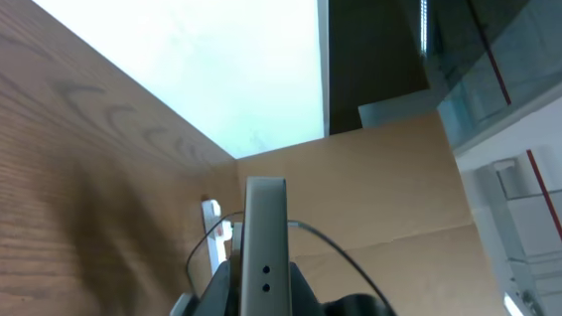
- distance from the surface at (513, 133) to the surface at (496, 10): 1.40 m.
- viewer distance to the surface at (513, 133): 2.04 m.
- straight-line distance the surface at (160, 313) to the surface at (520, 43): 3.21 m.
- deeper of the surface at (15, 284) and the surface at (160, 313): The surface at (160, 313).
- nearest pick (the surface at (520, 43), the surface at (385, 79)): The surface at (385, 79).
- the surface at (15, 284) → the surface at (151, 173) length: 0.31 m.
- measured depth of the surface at (496, 10): 2.82 m.
- the surface at (151, 173) depth from viewpoint: 0.59 m.
